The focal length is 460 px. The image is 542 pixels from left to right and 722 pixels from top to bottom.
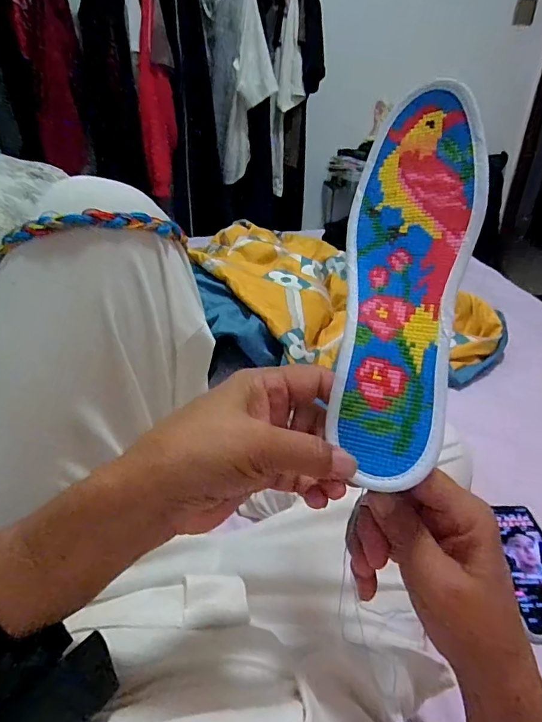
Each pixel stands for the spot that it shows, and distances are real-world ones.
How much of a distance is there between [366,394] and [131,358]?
0.169m

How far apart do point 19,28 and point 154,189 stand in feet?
2.002

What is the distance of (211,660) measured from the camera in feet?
0.950

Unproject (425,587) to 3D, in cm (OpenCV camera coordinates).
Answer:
(8.0, 11.7, 24.5)

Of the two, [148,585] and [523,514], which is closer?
[148,585]

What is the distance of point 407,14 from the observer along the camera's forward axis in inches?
65.65

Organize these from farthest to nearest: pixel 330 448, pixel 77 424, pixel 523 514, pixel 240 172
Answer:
1. pixel 240 172
2. pixel 523 514
3. pixel 77 424
4. pixel 330 448

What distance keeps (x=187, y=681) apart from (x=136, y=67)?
1.723 meters

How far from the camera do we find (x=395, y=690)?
1.264ft

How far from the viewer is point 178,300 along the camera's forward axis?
13.73 inches

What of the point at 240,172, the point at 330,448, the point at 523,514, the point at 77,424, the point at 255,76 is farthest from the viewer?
the point at 240,172

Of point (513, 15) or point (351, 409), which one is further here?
point (513, 15)

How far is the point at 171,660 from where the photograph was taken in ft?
0.925

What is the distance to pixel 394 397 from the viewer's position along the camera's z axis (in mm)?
252

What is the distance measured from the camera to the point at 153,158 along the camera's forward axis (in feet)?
5.286

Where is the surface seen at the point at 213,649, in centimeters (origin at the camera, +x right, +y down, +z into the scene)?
(-3.7, 18.3, 29.8)

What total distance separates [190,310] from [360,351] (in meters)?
0.152

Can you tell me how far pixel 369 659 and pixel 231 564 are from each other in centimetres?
12.6

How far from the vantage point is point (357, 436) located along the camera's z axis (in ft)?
0.824

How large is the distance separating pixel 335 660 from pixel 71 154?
183.0cm

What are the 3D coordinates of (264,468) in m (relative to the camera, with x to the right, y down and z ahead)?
(-0.003, 0.050, 0.216)

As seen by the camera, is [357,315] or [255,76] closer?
[357,315]

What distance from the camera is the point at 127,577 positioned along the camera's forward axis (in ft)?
1.114
